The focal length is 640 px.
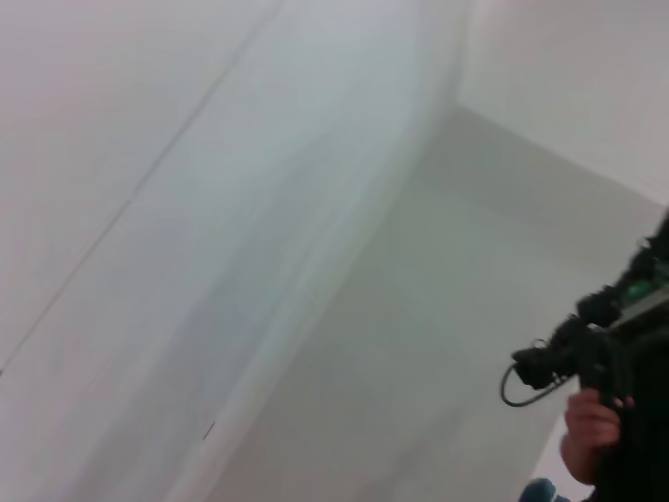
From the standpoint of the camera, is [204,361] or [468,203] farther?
[468,203]

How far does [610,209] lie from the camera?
5.374 feet

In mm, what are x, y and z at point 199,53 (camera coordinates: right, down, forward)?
(-121, -188, 601)

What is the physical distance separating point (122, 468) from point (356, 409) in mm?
648

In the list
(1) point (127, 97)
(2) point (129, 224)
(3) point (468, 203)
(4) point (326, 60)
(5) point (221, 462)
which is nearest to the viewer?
(1) point (127, 97)

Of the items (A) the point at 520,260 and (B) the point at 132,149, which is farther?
(A) the point at 520,260

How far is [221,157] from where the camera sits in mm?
733

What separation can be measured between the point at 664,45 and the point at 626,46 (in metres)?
0.076

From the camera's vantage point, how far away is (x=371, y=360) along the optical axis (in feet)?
4.928

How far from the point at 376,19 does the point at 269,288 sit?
468mm

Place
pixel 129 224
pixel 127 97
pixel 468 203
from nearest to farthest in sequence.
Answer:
pixel 127 97, pixel 129 224, pixel 468 203

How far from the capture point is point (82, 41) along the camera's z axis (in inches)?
18.58

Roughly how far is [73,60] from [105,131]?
7.9 centimetres

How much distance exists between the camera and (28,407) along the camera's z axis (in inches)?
25.68

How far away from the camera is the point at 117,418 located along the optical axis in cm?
84.0

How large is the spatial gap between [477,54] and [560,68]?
197mm

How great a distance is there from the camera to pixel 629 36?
55.76 inches

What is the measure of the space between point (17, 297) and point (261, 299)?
57.0 centimetres

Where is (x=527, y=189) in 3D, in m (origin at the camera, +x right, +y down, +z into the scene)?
(0.510, -0.164, 1.639)

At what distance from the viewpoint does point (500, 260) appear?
1.584m

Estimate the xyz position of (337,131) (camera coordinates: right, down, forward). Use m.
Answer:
(0.014, -0.196, 1.019)

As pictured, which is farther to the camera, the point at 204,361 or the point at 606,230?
the point at 606,230

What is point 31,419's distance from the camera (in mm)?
667
